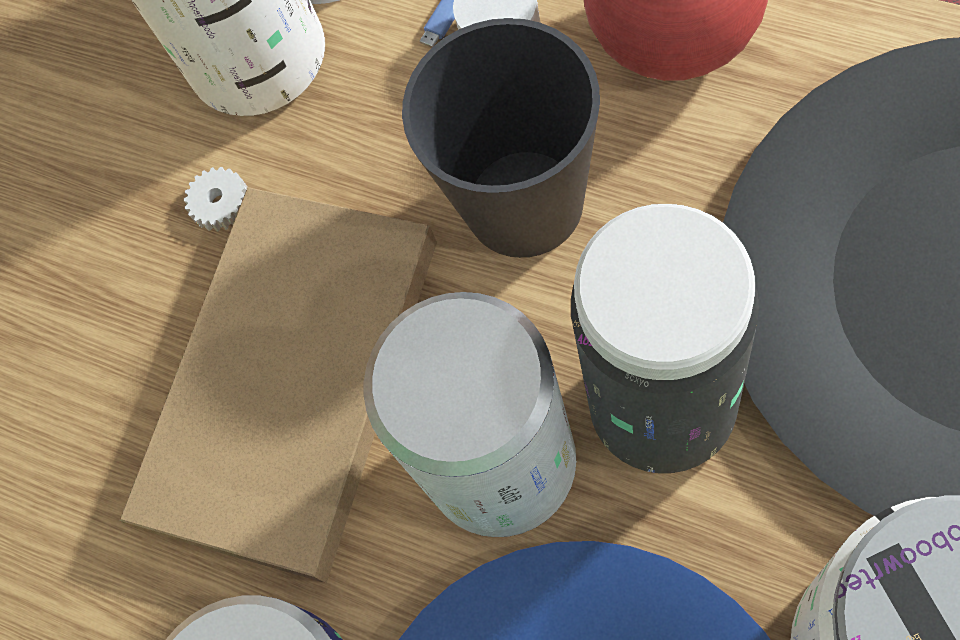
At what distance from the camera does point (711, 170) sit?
0.548 metres

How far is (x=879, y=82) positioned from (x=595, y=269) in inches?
8.96

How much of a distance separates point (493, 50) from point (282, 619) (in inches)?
9.79

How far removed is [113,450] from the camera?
541mm

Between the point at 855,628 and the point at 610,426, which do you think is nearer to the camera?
the point at 855,628

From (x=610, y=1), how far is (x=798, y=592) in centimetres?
26.2

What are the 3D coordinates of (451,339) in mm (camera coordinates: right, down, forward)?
(-10, 7, 405)

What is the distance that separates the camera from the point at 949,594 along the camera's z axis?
36.0 centimetres

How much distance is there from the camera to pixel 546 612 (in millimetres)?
479

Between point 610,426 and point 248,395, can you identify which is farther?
point 248,395

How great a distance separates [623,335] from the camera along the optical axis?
0.377 meters

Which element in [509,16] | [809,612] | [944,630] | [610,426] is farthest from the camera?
[509,16]

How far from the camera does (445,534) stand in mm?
506

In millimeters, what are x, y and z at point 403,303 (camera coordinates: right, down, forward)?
(-34, -7, 524)

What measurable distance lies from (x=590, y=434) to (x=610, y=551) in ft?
0.183

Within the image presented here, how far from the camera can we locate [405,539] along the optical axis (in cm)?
50.7

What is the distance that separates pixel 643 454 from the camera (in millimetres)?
471
